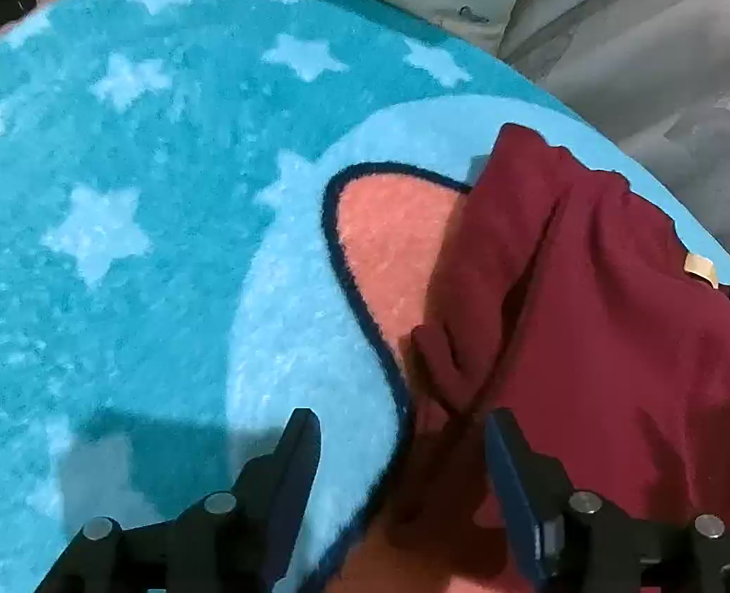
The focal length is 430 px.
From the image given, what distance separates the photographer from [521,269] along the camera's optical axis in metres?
0.185

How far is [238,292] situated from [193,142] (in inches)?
3.65

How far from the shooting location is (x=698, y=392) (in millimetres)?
180

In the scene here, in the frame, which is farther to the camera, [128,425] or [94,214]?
[94,214]

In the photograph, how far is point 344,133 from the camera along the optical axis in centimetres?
23.5

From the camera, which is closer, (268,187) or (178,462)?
(178,462)

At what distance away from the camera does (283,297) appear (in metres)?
0.182

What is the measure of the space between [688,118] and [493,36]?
0.679ft

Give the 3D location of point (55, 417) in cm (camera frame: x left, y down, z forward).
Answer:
(12.3, 4.6, 13.3)

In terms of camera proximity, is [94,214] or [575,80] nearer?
[94,214]

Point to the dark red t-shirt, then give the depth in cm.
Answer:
(602, 340), 17.9 cm

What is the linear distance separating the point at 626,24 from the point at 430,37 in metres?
0.181

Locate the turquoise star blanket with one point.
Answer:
[76, 227]

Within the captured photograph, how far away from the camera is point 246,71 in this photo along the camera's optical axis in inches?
9.45

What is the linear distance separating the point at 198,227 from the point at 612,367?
0.666 ft

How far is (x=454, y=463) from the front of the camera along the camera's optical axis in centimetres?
14.6

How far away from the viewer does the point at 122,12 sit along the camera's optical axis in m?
0.238

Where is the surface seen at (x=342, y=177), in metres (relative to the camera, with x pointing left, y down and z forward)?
(0.012, -0.062, 0.220)

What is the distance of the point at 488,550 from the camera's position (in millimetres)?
143
